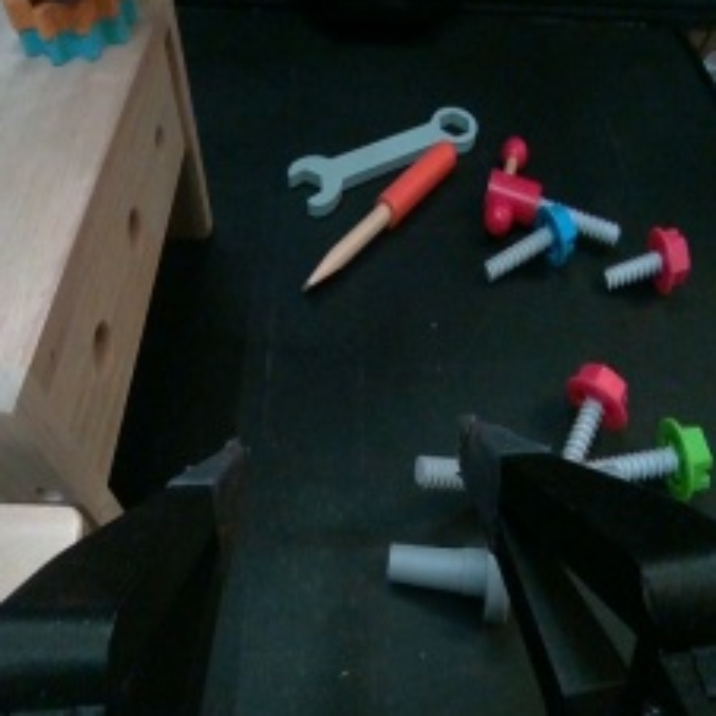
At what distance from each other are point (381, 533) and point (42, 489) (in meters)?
0.14

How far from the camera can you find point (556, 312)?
301mm

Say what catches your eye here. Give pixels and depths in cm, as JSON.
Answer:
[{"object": "orange screwdriver", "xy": [378, 226], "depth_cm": 31.5}, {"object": "block", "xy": [33, 251], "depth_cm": 15.8}, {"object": "grey wrench", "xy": [378, 163], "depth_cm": 34.5}]

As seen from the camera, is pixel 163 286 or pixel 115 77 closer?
pixel 115 77

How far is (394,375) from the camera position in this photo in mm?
277

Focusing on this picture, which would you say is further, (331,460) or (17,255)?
(331,460)

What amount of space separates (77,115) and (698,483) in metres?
0.30

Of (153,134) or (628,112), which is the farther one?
(628,112)

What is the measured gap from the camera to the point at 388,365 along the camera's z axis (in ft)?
0.92

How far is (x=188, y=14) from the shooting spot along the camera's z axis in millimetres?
443

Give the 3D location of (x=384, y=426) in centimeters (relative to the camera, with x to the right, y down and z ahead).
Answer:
(1.4, 2.7, 26.2)

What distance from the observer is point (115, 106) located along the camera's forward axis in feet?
0.64

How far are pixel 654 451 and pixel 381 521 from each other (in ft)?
0.44

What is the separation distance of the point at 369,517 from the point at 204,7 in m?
0.39

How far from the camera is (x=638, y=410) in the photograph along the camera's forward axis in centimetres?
27.2

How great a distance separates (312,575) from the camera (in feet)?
0.74

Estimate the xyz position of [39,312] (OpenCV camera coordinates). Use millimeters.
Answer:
(-97, -10, 147)

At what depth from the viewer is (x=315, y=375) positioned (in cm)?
27.5
